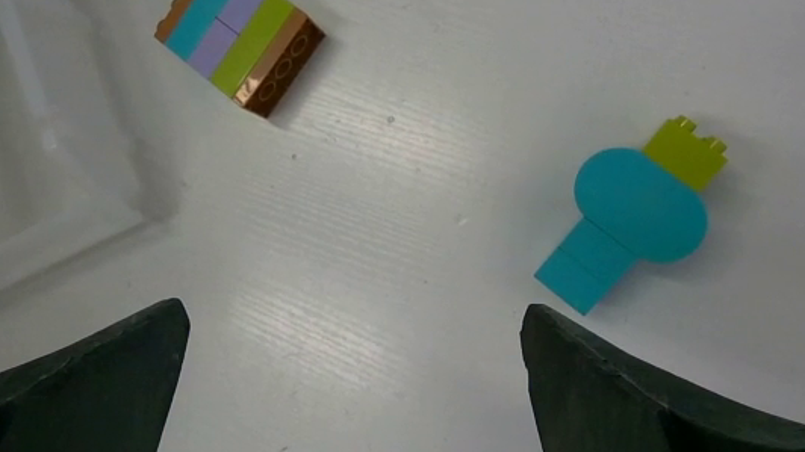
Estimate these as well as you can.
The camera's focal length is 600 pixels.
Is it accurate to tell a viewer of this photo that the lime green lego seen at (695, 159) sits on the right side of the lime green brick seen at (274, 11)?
Yes
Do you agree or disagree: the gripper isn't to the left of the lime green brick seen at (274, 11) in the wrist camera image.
Agree
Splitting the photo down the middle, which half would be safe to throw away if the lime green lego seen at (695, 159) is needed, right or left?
Left
